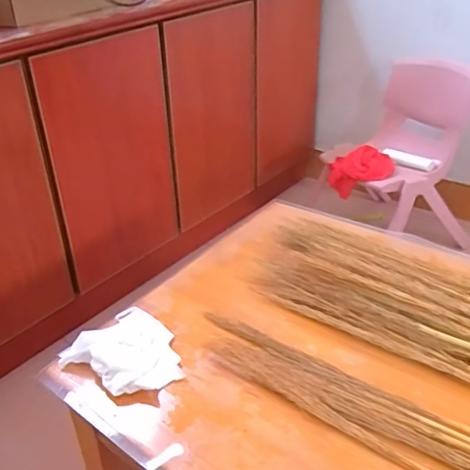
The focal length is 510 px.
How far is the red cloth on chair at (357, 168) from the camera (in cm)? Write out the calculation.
Endpoints: (329, 185), (388, 155)
Real span ≈ 18.4 cm
Span in the image = sqrt((388 - 329)^2 + (185 - 155)^2) = 66 px
Depth = focal length * real span / span in the image = 510 * 18.4 / 66 = 142.2 cm
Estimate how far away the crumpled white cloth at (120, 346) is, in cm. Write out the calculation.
Endpoints: (60, 367), (157, 319)
Real span ≈ 15.0 cm
Span in the image = sqrt((157 - 60)^2 + (367 - 319)^2) = 108 px
Depth = focal length * real span / span in the image = 510 * 15.0 / 108 = 70.8 cm
